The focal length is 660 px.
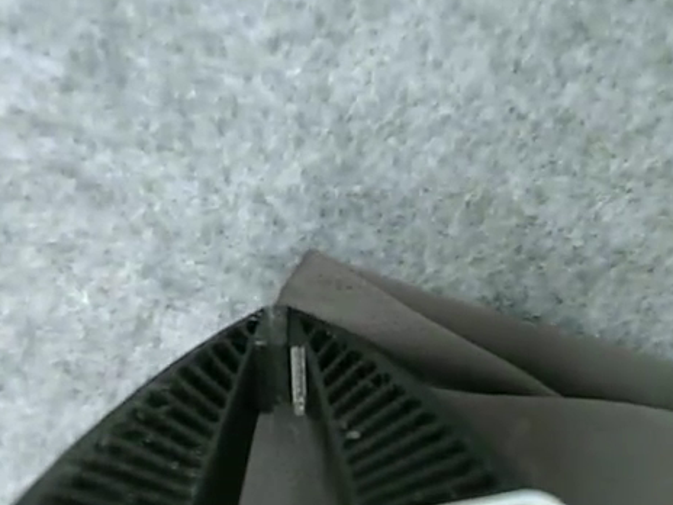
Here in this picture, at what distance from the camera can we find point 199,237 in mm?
120

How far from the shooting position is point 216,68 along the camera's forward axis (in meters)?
0.111

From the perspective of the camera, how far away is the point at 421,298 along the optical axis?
125mm

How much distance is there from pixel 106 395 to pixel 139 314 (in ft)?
0.058

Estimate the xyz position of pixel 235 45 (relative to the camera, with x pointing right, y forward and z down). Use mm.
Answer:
(-17, 110, -35)

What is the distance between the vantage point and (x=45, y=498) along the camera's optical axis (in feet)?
0.267

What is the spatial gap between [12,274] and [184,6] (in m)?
0.057

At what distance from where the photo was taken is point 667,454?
0.138 m

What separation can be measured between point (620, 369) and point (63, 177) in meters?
0.111

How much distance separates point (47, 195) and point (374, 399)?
0.219 ft

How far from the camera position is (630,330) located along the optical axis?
0.435 feet

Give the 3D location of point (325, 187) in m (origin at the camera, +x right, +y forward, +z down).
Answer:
(-0.002, 0.119, -0.012)

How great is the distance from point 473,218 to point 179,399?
0.061 metres

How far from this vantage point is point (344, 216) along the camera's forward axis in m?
0.121

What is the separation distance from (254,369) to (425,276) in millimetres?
37

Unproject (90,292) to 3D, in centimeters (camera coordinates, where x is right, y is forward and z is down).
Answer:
(-4.5, 12.1, 0.7)

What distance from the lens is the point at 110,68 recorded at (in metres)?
0.109

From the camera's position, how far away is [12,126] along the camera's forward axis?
11.0cm
